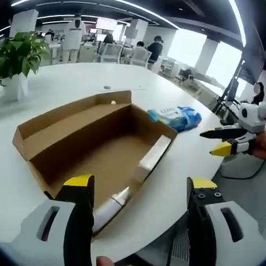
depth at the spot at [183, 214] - 21.4 cm
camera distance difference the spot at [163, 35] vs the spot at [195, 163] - 410.4 cm
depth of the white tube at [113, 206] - 18.0 cm
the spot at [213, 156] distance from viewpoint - 39.0 cm
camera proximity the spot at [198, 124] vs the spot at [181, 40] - the spot at [198, 124]
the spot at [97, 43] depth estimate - 245.6 cm
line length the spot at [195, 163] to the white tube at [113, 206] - 28.8 cm
